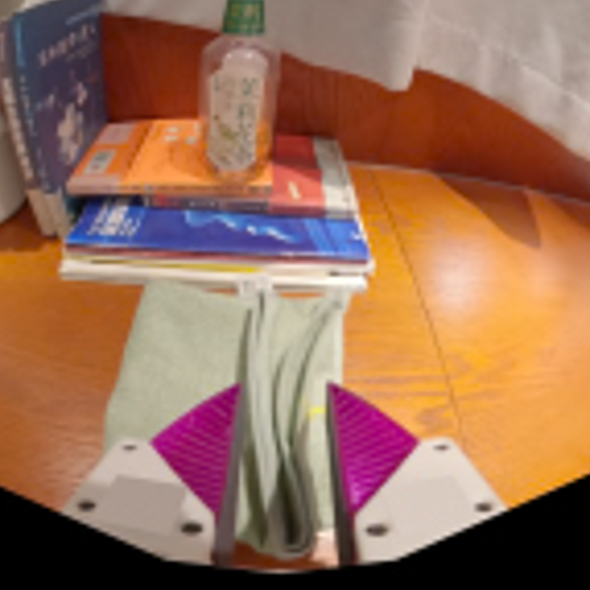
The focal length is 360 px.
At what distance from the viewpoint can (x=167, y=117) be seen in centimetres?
40.0

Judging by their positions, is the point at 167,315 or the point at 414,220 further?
the point at 414,220

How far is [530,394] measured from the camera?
0.286m

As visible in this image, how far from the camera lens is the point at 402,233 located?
403 mm

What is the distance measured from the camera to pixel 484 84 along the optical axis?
0.346 meters

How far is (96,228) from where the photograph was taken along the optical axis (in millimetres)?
303

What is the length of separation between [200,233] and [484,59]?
39.4cm

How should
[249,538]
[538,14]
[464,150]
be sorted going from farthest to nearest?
1. [464,150]
2. [538,14]
3. [249,538]

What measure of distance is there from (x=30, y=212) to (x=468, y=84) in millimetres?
567

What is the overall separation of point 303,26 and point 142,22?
0.643ft

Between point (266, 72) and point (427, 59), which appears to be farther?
point (427, 59)

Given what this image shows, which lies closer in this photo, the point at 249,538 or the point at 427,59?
the point at 249,538

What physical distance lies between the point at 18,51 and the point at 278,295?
305 mm

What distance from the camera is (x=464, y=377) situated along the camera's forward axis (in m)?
0.294

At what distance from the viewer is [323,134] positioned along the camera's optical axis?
1.464ft

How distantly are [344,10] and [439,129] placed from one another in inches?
10.71

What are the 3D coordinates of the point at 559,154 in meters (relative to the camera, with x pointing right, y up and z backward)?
(0.483, 0.230, -0.481)

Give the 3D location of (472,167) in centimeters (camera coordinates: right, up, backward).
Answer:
(28.6, 19.4, -50.0)

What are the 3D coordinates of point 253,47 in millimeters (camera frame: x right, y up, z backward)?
(-31, 192, -234)

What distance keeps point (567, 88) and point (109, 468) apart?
0.489 metres

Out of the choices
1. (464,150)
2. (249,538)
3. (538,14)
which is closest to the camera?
(249,538)

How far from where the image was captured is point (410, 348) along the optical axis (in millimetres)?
308

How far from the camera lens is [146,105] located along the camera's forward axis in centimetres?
38.2
